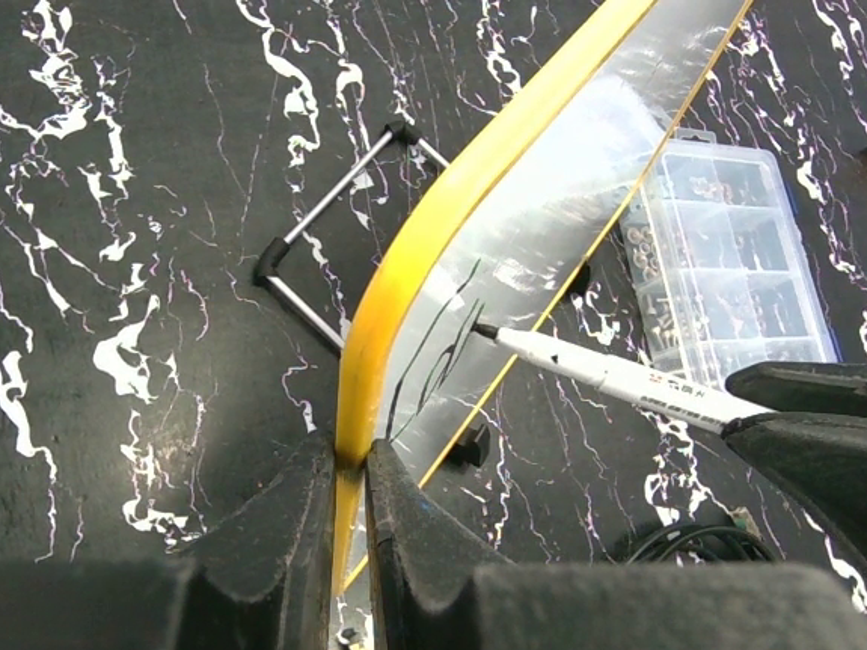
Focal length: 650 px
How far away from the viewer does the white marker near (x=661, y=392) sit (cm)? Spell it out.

sixteen centimetres

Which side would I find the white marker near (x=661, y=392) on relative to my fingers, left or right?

right

